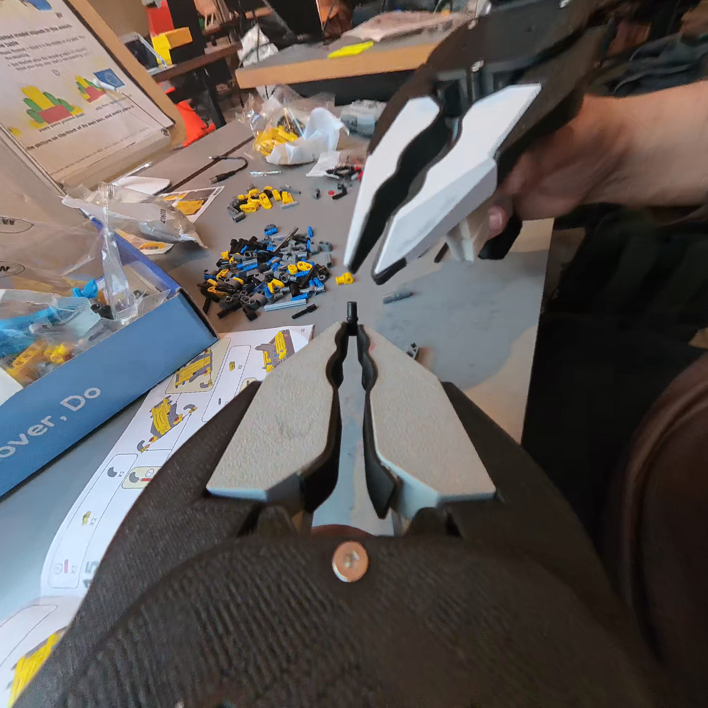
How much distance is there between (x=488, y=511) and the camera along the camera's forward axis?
61 mm

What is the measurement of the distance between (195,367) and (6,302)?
0.108 m

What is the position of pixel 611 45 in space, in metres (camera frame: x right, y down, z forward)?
(0.760, -0.910, 0.877)

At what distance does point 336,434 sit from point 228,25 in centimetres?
608.4

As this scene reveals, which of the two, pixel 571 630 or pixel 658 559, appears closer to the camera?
pixel 571 630

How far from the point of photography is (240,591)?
4.6 cm

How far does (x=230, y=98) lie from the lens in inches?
115.28

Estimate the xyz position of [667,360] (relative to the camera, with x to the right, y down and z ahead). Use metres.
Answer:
(0.286, 0.006, 0.270)

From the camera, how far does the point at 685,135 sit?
0.572 feet

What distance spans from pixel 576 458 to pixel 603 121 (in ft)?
0.801

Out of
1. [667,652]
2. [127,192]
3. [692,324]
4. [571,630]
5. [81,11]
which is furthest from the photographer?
[692,324]

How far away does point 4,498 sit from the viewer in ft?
0.641

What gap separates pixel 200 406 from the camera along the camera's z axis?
0.215 metres

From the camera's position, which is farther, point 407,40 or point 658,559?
point 407,40

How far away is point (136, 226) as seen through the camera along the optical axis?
32.0 centimetres

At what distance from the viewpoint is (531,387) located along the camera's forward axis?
11.65 inches

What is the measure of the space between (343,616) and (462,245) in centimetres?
15.8

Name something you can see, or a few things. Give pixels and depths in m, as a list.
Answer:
- grey table (460,306): 0.241 m
- small black pin (351,311): 0.140 m
